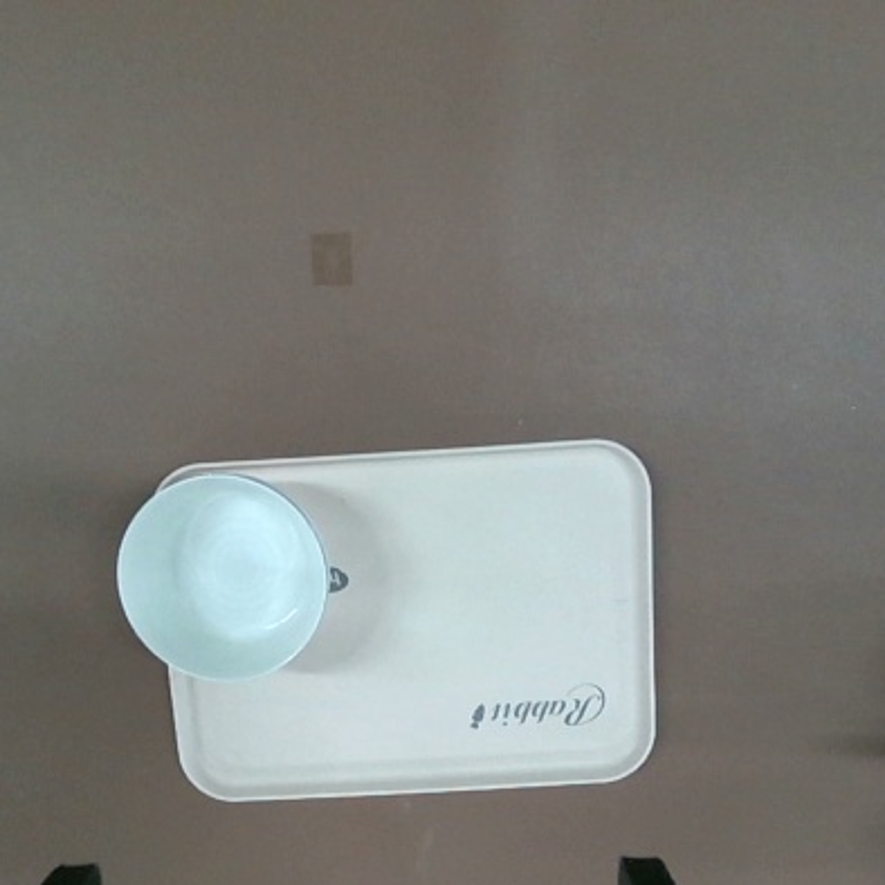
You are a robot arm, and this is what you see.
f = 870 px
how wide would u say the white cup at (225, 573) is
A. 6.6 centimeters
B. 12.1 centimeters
B
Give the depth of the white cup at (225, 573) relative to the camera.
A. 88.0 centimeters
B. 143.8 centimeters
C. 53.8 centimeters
C
